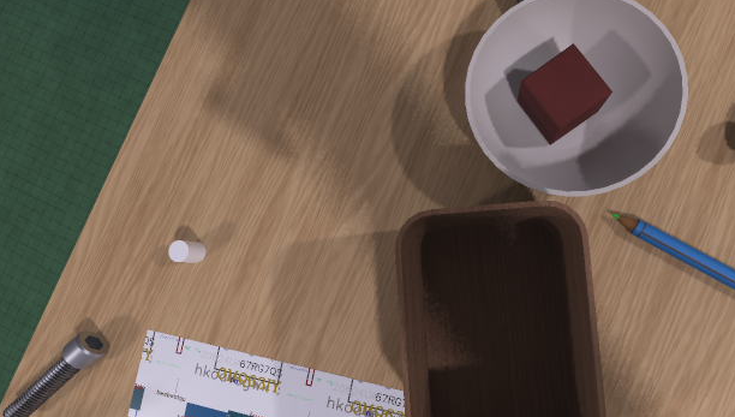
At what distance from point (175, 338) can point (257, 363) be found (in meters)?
0.07

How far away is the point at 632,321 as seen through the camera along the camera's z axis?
286 millimetres

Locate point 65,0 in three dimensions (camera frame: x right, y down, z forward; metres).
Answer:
(-0.903, -0.626, 1.538)

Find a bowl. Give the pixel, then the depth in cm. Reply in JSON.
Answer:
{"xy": [620, 60], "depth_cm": 29.4}

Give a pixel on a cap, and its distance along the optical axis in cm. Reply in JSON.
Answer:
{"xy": [186, 251], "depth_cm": 34.8}

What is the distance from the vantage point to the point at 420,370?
279mm

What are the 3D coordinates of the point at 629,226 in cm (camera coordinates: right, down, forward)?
(17.4, 1.2, 28.6)

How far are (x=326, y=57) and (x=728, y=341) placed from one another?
34.6 cm

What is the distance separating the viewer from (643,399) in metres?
0.28

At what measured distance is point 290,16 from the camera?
0.38 meters

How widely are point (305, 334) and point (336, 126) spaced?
15.6 cm

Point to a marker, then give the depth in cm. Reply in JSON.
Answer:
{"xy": [703, 262], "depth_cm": 27.0}

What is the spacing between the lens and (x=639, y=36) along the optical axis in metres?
0.28

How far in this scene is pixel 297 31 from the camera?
0.37 m

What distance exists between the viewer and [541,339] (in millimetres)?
297

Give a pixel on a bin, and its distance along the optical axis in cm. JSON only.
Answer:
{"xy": [496, 349], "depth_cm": 30.3}

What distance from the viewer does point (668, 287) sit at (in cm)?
28.3

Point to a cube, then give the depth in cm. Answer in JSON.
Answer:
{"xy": [562, 94], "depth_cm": 27.4}
